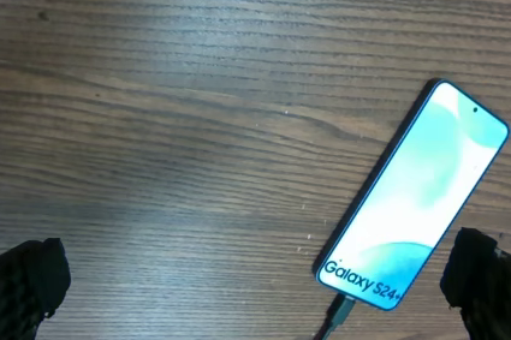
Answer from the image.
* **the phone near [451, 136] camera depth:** 10 inches
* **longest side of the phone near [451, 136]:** 6 inches
